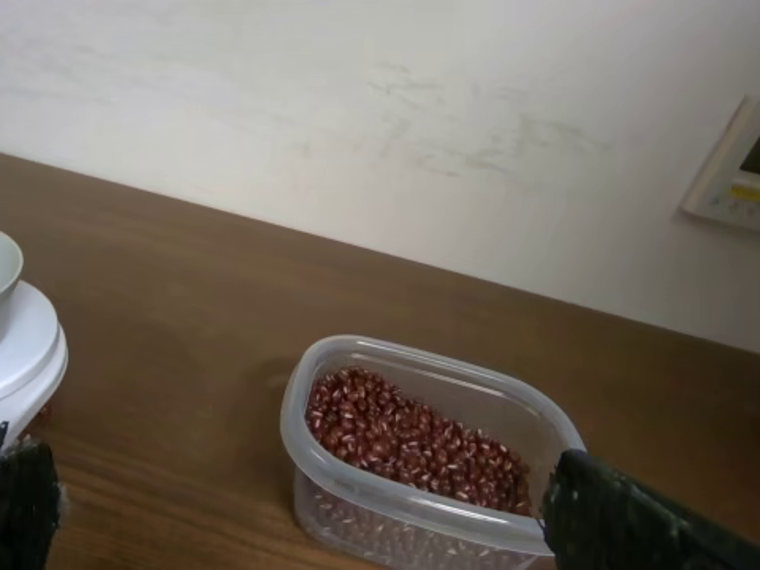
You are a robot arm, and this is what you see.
The sideways correction needed to align the end effector with the container at (x=402, y=528) is four centimetres to the right.
Along the gripper's pointing direction, the container at (x=402, y=528) lies ahead of the fingertips by ten centimetres.
